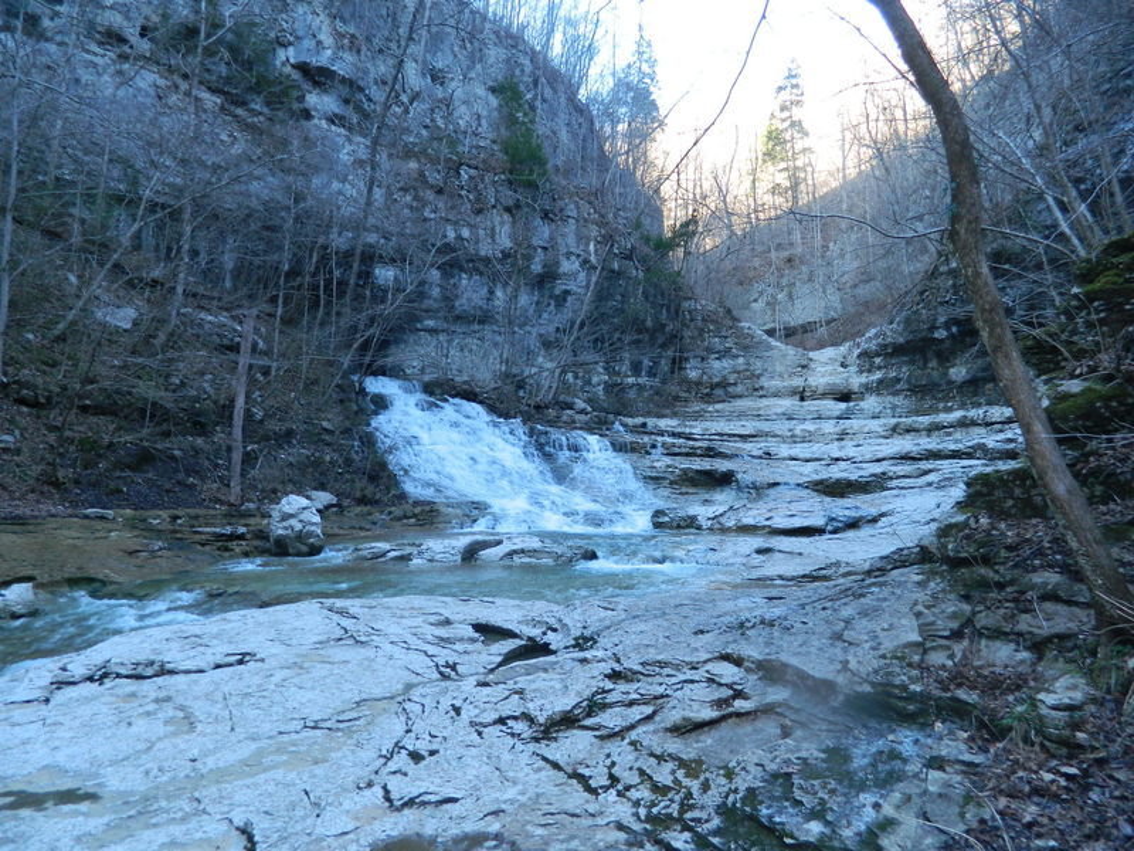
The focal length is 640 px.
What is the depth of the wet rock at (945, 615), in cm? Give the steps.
Edges: (913, 613), (971, 613)
True span ≈ 30.7 cm
Span in pixels = 971 - 913 = 58 px
Depth = focal length · true span / span in pixels = 640 · 30.7 / 58 = 338.8 cm
